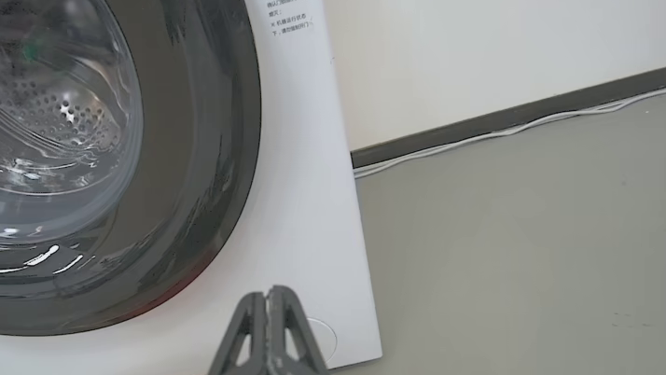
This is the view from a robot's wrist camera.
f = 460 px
**Do you think pixel (x=62, y=367) or pixel (x=253, y=14) is closer to the camera? Answer in JSON.**
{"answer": "pixel (x=253, y=14)"}

**Order pixel (x=628, y=344) and pixel (x=57, y=202) by distance to the camera: which is closest? Answer in JSON.**
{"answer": "pixel (x=57, y=202)"}

**Judging by depth only, is pixel (x=185, y=320) nearer to the viewer than pixel (x=46, y=236)? Answer in JSON.**
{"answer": false}

**Find the real distance, not the image one, between pixel (x=628, y=344) and pixel (x=57, y=202). I need it in centimetres. Answer in JSON.**
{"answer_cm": 66.1}

**Pixel (x=186, y=346): more than 37 cm from the lens or not? Answer in JSON.**
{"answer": true}

